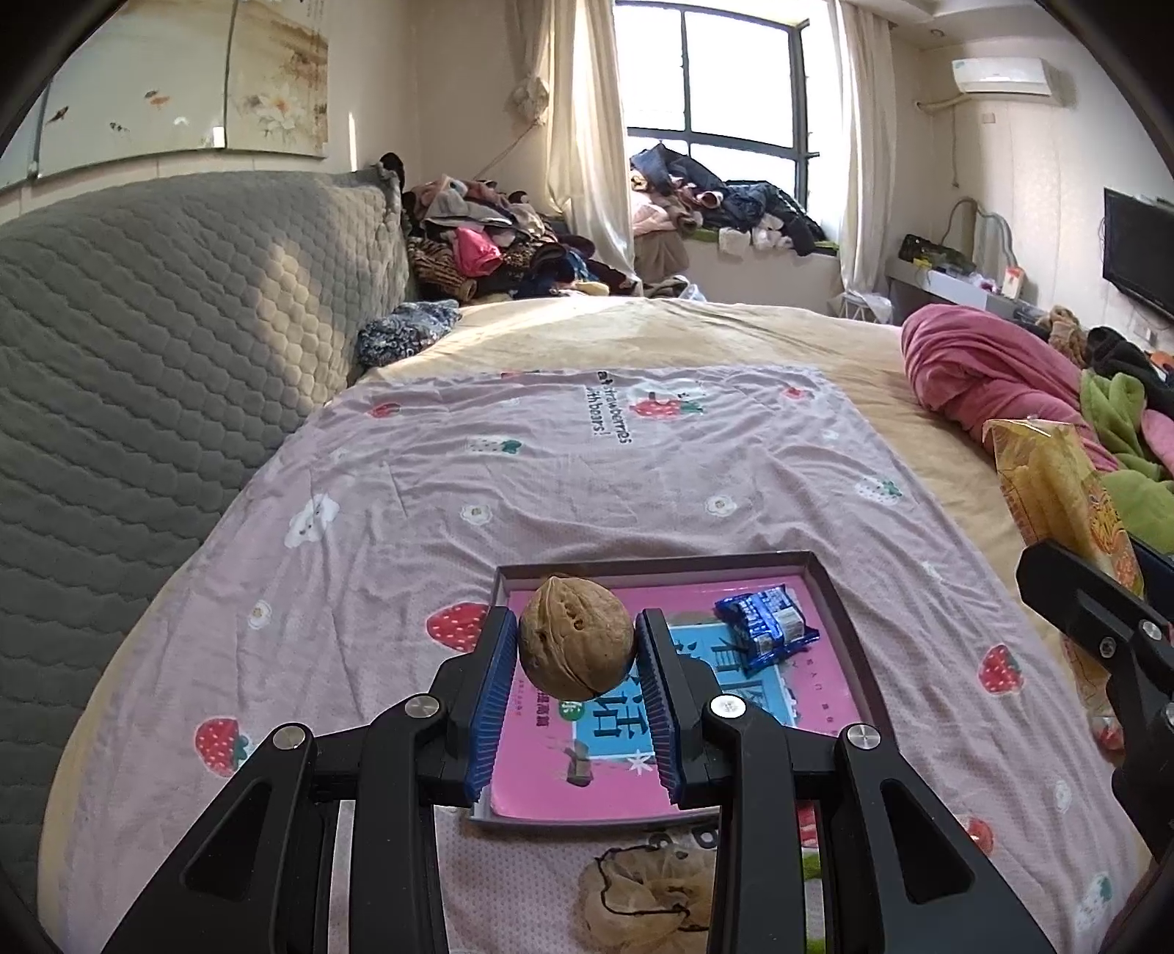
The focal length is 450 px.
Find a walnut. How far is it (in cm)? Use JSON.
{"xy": [577, 637], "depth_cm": 11.0}
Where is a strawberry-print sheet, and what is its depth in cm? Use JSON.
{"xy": [513, 478], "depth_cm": 55.0}
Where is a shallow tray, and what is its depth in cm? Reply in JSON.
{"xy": [821, 583], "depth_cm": 38.3}
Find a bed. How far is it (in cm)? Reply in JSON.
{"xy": [880, 351], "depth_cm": 105.2}
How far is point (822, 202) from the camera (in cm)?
233.9
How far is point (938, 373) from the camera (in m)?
0.650
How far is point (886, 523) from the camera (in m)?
0.462
